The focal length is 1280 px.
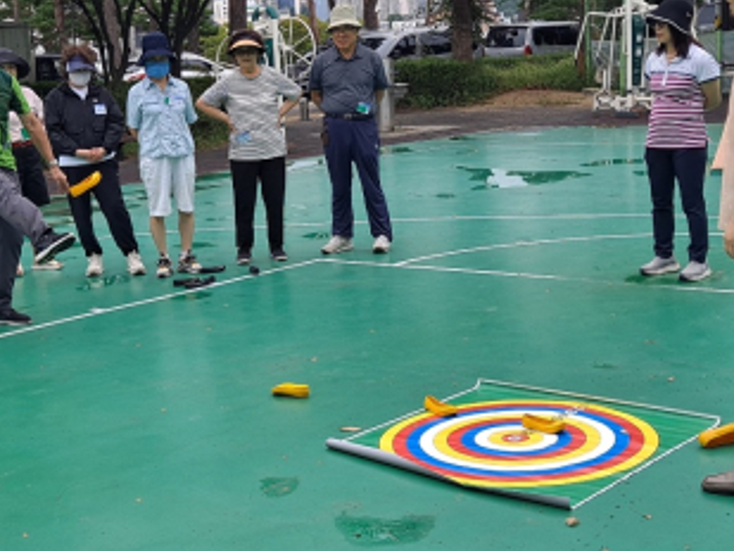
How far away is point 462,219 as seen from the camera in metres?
12.1

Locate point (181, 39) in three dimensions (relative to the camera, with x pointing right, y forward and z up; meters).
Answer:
(-3.63, 24.99, 4.62)

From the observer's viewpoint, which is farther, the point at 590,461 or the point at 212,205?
the point at 212,205

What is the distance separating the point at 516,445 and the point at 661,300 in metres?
3.06

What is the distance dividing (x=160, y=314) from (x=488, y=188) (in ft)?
21.7

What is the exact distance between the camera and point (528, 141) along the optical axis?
2027 centimetres

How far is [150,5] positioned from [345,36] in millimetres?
19312

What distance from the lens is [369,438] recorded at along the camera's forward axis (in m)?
5.55

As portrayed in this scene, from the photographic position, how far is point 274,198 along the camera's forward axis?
1014 cm

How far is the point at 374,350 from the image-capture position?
23.3ft

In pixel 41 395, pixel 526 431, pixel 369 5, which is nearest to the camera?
pixel 526 431

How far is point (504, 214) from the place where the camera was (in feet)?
40.0

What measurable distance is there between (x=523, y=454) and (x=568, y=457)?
179 mm

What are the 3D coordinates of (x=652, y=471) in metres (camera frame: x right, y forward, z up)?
(1.09, 4.98, -0.75)

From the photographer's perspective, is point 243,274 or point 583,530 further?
point 243,274

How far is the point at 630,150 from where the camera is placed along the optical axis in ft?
58.9

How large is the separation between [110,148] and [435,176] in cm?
687

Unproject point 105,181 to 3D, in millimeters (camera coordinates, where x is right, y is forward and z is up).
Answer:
(-1980, 9621, 711)

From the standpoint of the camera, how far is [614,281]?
877cm

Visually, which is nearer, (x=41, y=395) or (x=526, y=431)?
(x=526, y=431)

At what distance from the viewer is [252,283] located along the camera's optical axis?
937 cm

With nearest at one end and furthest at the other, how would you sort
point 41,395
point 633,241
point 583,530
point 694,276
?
point 583,530 < point 41,395 < point 694,276 < point 633,241

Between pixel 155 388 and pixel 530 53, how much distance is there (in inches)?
1157
